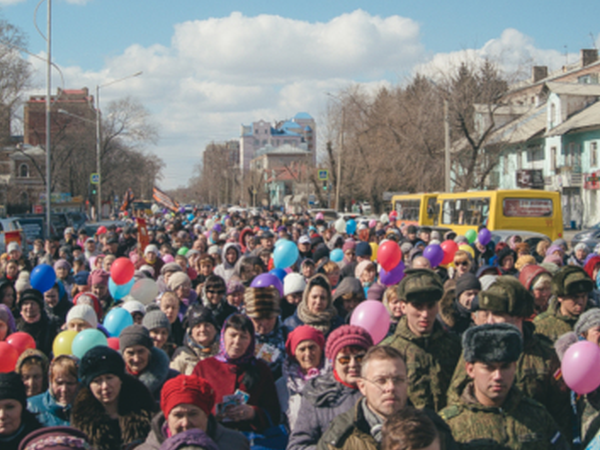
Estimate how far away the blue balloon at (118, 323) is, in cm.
682.0
